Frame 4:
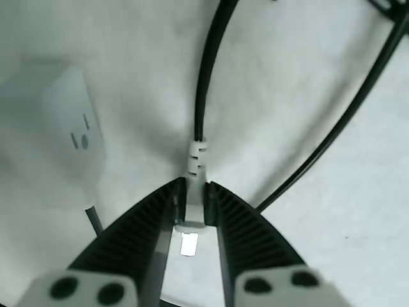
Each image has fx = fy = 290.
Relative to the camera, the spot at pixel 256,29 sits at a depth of 9cm.
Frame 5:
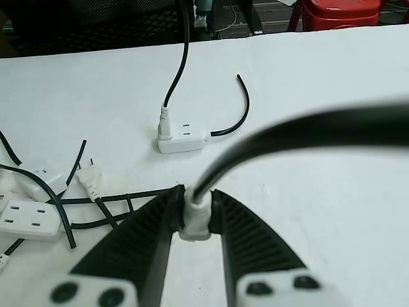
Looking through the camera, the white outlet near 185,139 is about 29cm away.
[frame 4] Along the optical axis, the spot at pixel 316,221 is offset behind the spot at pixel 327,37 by 4cm.
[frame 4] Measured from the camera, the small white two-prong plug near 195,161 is 11cm away.
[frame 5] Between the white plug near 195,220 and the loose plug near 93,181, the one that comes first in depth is the white plug.
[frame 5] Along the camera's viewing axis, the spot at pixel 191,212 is 12cm out.
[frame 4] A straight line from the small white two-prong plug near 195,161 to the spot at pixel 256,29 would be 5cm long.
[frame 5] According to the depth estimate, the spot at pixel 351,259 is 24cm from the camera.
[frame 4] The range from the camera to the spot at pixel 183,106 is 10cm.
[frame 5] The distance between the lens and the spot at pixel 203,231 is 13cm.
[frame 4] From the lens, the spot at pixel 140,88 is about 10cm away.
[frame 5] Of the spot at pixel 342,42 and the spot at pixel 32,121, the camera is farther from the spot at pixel 342,42.
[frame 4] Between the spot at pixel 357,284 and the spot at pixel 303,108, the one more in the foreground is the spot at pixel 303,108.
